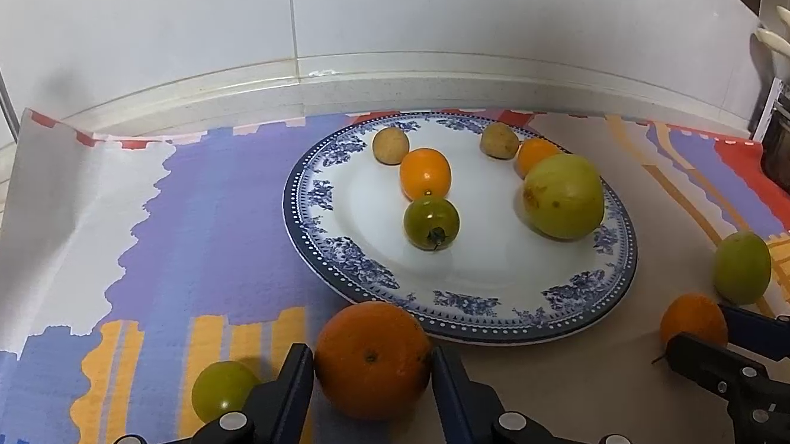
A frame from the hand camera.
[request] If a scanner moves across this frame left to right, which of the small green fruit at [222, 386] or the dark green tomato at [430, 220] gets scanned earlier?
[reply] The small green fruit
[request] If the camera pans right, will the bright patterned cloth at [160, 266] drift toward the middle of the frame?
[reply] No
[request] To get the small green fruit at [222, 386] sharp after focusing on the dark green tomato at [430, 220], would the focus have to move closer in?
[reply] Yes
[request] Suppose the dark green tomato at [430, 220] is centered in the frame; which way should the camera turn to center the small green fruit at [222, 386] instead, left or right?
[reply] Left
